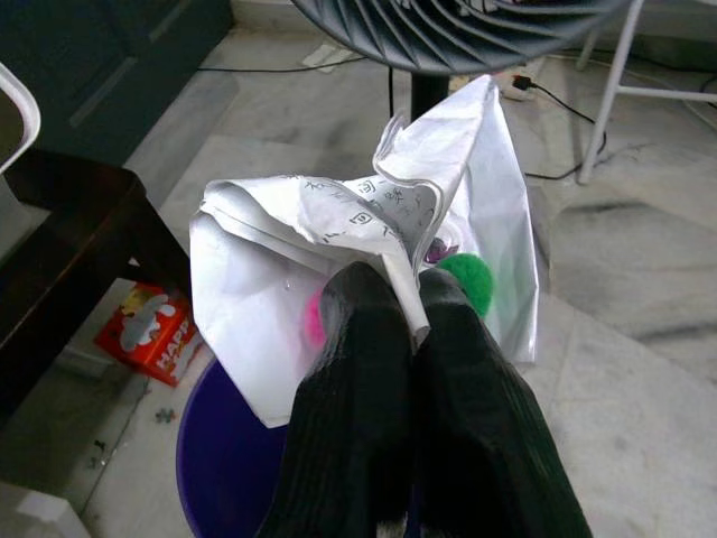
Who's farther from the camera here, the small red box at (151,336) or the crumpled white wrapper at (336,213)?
the small red box
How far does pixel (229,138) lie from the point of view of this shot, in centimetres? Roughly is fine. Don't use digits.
one hundred seven centimetres
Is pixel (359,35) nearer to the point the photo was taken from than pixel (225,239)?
nope
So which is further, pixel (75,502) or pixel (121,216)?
pixel (75,502)
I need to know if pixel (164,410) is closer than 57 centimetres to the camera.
nope
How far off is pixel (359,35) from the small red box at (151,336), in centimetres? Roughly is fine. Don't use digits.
sixty centimetres
